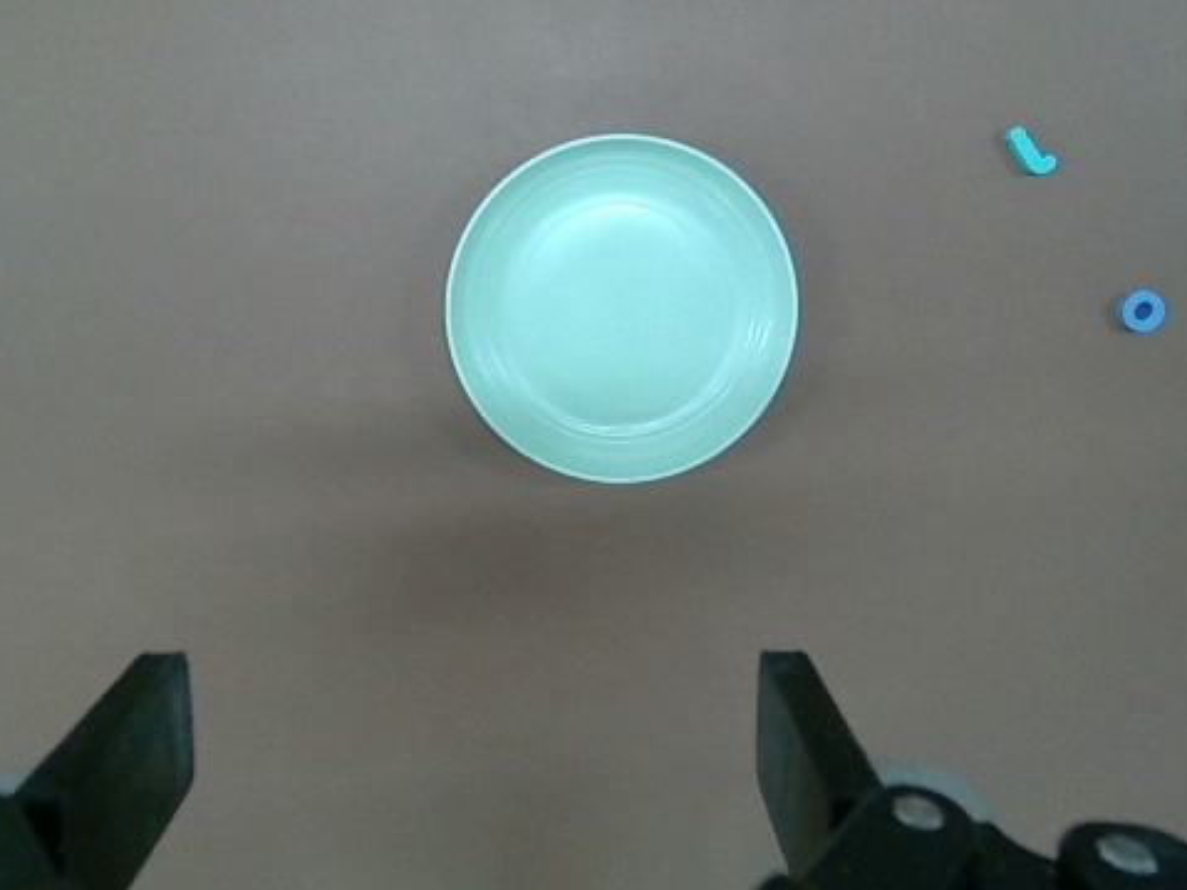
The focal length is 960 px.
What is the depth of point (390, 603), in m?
0.586
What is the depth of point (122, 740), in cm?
12.5
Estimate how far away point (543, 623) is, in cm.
58.7
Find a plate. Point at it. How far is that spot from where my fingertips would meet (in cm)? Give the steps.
Where the fingertips would meet: pixel (477, 671), depth: about 16.4 cm
Plate: pixel (620, 278), depth: about 55.9 cm
Forward = object depth - fingertip depth = 55.9 - 16.4 = 39.5 cm
Right of the fingertips: about 5.8 cm
Down from the fingertips: about -7.9 cm
Total distance = sqrt(forward^2 + right^2 + down^2) = sqrt(39.5^2 + 5.8^2 + (-7.9)^2) = 40.7 cm
